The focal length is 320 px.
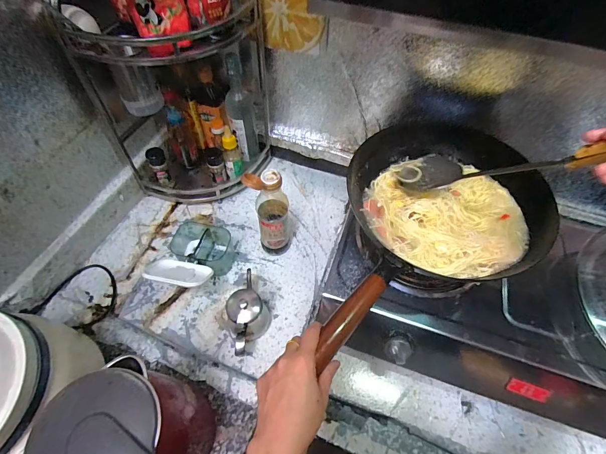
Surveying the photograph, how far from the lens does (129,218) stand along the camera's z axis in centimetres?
75.8

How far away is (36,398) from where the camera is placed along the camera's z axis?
396mm

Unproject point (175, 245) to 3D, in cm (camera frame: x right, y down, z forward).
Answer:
(-27.4, 4.0, 69.1)

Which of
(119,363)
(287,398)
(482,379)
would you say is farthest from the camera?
(482,379)

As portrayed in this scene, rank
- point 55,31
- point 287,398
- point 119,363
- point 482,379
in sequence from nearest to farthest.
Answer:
point 287,398 → point 119,363 → point 55,31 → point 482,379

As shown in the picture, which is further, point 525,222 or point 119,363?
point 525,222

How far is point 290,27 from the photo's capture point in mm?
615

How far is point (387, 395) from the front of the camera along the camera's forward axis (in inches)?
22.09

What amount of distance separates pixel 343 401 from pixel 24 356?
1.535ft

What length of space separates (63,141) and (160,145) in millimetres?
222

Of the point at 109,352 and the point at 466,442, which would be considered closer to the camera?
the point at 466,442

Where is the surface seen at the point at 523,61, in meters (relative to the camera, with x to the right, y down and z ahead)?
(0.362, -0.272, 0.527)

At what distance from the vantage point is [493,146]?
0.578 m

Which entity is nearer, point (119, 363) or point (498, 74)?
point (119, 363)

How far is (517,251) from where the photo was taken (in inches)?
19.17

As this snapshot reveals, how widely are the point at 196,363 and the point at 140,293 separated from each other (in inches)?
7.99

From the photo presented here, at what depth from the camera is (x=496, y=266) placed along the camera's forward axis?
47.7 cm

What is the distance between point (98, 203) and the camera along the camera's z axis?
2.228 ft

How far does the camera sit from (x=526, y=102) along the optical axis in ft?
1.932

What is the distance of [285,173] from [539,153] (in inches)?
22.22

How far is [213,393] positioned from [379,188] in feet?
1.522

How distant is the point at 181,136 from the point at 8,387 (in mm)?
563

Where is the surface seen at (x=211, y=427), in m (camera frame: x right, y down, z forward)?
(-0.153, 0.335, 0.537)
